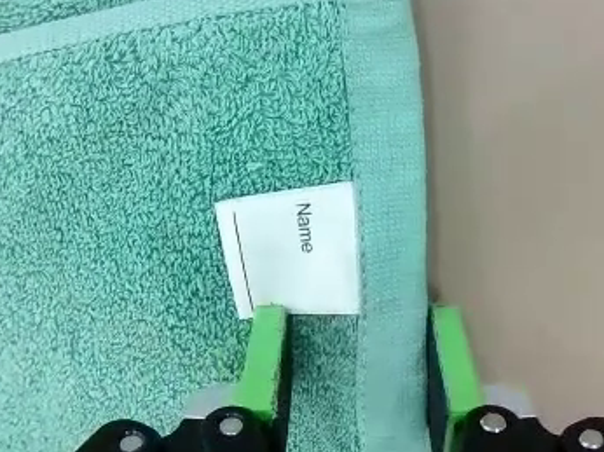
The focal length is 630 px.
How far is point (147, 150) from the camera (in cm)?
14.7
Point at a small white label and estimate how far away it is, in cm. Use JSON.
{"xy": [288, 241], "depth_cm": 14.4}
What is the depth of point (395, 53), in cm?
13.7
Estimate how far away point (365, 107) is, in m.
0.140
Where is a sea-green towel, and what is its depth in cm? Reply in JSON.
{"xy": [16, 142], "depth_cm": 14.4}
